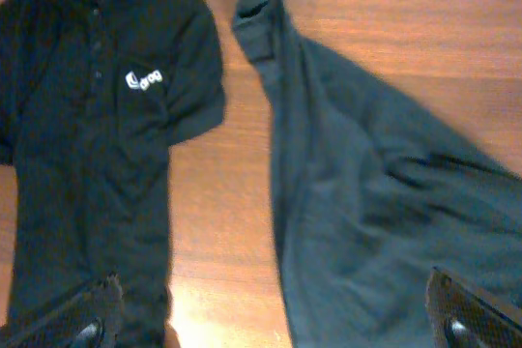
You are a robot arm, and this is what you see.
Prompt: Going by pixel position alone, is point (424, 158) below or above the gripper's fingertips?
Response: above

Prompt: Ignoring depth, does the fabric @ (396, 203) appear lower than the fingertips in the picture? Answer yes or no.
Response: no

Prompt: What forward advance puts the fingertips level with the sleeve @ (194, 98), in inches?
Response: 12.2 in

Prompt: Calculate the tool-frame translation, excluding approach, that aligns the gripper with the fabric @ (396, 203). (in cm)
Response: 14.3 cm to the right; 12.2 cm down

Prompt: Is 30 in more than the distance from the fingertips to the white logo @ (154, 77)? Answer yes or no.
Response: yes

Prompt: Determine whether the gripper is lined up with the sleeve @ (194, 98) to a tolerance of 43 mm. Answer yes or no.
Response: no

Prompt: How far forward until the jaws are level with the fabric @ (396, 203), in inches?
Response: 9.8 in

